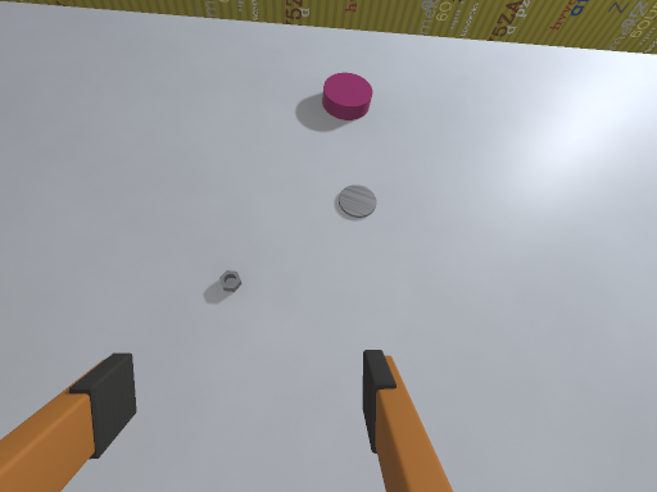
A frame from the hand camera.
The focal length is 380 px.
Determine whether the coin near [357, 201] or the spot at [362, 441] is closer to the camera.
spot at [362, 441]
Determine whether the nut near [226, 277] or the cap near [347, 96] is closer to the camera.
nut
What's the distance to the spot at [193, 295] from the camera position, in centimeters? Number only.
19.4
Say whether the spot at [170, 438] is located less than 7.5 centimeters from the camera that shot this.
No
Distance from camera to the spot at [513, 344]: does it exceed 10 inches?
No
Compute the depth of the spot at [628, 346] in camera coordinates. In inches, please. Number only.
8.1
